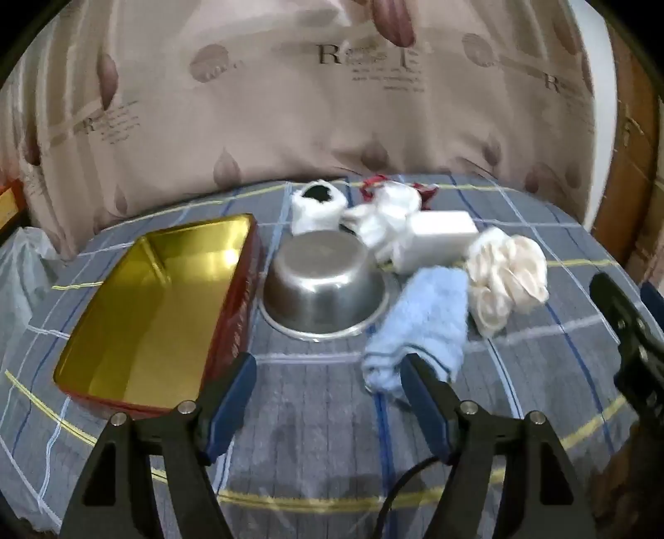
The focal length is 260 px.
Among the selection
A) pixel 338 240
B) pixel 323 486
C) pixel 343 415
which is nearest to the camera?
pixel 323 486

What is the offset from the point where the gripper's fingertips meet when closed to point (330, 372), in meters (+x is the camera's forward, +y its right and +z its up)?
(0.048, 0.003, -0.029)

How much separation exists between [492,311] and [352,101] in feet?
1.28

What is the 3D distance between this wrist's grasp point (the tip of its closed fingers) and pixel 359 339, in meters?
0.07

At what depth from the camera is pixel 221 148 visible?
1.278 ft

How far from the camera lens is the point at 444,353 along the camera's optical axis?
138 mm

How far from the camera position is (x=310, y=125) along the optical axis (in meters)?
0.38

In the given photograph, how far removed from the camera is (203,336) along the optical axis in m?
0.21

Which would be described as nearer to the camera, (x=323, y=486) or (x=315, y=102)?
(x=323, y=486)

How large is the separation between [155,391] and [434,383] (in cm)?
20.7

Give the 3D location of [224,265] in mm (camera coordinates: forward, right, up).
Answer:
(281, -120, 24)

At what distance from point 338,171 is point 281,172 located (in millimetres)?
104

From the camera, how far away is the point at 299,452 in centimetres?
13.0

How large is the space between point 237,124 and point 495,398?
0.52 metres

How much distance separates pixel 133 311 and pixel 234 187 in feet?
0.97

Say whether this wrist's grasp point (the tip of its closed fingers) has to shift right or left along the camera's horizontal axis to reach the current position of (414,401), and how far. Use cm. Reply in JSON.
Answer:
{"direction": "right", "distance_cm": 3.4}

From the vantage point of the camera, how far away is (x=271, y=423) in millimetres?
147

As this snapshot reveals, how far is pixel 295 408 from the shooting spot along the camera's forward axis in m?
0.16

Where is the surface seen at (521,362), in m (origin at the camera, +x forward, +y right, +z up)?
(0.157, 0.159, -0.064)

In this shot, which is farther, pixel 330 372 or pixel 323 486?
pixel 330 372

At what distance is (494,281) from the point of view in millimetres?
163

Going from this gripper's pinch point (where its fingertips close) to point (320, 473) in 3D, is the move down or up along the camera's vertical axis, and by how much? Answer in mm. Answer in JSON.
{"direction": "down", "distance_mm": 74}

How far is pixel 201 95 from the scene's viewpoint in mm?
322

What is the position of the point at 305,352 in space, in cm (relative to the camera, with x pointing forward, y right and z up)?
(19.1, -1.7, -5.1)

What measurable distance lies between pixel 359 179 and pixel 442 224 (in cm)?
28.3

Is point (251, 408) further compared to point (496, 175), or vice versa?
point (496, 175)

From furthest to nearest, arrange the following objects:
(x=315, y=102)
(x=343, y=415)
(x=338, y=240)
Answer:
(x=315, y=102), (x=338, y=240), (x=343, y=415)
